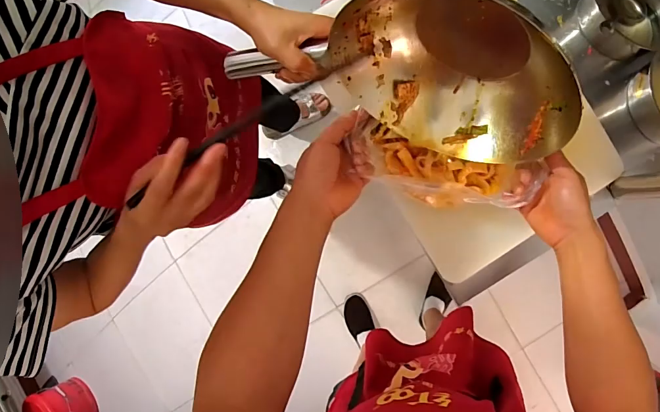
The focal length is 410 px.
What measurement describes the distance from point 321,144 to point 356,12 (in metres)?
0.157

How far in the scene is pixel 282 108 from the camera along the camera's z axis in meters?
1.365

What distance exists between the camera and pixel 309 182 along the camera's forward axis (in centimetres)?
43.4

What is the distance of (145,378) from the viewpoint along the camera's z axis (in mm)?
1685

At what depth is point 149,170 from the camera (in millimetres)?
326

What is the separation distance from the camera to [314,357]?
1417mm

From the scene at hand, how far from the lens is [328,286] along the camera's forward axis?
1441 millimetres

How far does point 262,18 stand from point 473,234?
1.379ft

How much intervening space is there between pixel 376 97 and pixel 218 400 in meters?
0.354

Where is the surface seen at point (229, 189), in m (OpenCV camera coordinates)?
(-0.202, -0.035, 0.788)

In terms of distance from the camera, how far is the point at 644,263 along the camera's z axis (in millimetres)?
1011

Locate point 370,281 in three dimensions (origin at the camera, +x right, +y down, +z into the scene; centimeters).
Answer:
(13.7, 25.8, 137.8)

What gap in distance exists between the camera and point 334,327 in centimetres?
142.3

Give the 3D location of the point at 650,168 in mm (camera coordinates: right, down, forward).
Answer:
(537, -85, 533)

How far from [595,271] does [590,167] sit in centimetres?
25.6

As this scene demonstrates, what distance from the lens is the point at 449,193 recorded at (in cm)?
48.3

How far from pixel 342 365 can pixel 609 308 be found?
3.822ft
